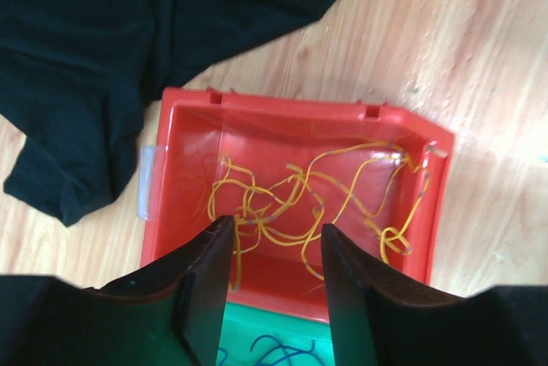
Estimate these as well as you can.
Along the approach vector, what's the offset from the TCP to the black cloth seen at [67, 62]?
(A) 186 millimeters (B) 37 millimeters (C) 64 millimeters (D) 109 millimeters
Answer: D
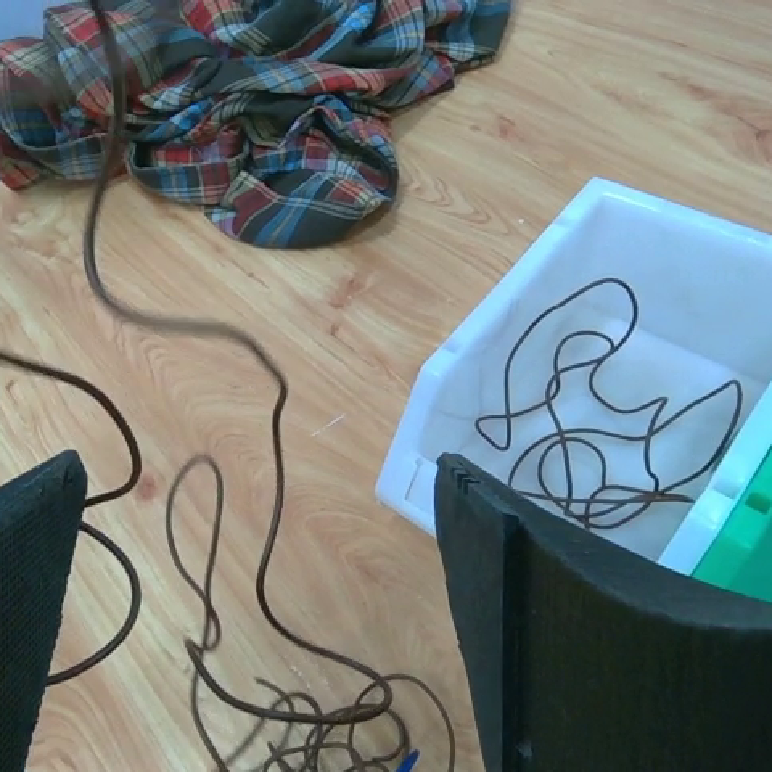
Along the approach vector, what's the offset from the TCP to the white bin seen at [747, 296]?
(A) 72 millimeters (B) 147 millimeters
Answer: B
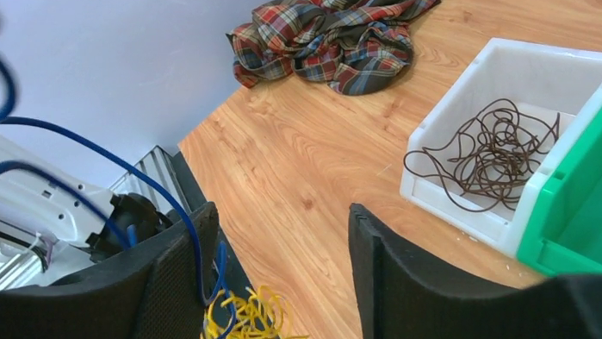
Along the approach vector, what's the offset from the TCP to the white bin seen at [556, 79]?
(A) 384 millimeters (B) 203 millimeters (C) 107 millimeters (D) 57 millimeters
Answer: B
